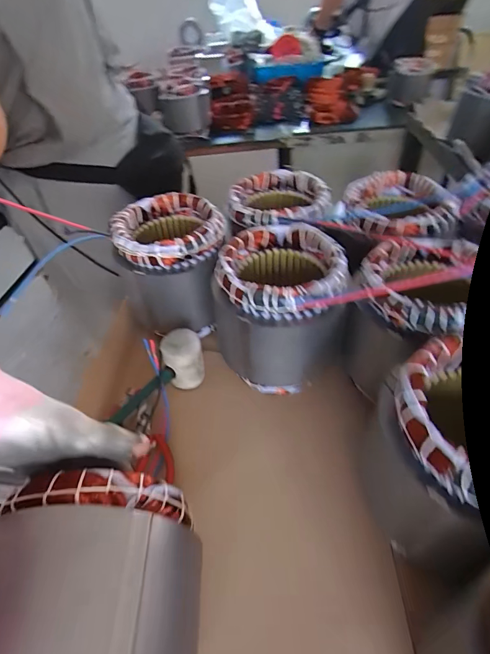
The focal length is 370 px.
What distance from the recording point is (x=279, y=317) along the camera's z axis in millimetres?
381

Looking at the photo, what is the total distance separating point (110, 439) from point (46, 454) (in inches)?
1.74

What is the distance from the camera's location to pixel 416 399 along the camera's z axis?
270mm

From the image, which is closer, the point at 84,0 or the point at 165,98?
the point at 84,0

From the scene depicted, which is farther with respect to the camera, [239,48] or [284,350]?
[239,48]

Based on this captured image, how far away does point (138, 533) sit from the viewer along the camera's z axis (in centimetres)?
23.1

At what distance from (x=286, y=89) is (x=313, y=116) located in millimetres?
255

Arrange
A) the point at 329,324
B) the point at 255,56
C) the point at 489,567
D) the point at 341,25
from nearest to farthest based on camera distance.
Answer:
the point at 489,567 → the point at 329,324 → the point at 255,56 → the point at 341,25

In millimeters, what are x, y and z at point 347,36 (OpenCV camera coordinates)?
(524, -1492, 1913)

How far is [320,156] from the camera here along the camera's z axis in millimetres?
1246

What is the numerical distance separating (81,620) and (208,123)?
1409 mm

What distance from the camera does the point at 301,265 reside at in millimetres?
450

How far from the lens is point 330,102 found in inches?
53.25

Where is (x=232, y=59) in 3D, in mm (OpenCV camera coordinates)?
(-51, -1119, 1561)

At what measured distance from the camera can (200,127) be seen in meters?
1.314

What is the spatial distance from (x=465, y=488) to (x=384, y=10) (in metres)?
2.179

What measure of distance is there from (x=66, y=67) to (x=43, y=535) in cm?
64.0

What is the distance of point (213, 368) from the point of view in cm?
49.0

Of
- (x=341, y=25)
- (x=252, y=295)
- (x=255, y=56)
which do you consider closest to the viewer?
(x=252, y=295)

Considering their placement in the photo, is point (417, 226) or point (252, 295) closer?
point (252, 295)

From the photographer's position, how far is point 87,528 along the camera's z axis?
0.223 metres

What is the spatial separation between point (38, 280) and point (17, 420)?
23.61 inches

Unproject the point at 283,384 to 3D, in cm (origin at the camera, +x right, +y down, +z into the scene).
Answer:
(4.7, 7.1, 45.8)
